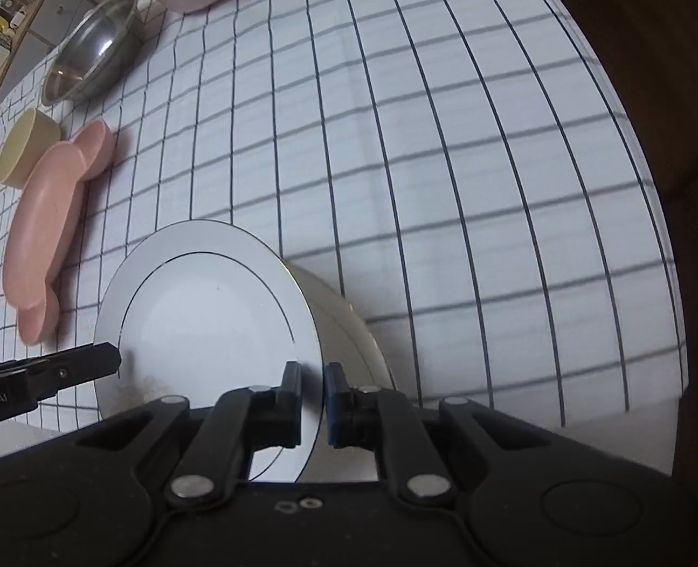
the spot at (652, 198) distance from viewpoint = 18 cm
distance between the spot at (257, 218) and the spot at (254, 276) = 11 cm
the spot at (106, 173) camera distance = 34 cm
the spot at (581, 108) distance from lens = 20 cm
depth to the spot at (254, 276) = 16 cm
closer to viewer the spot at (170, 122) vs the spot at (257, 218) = the spot at (257, 218)
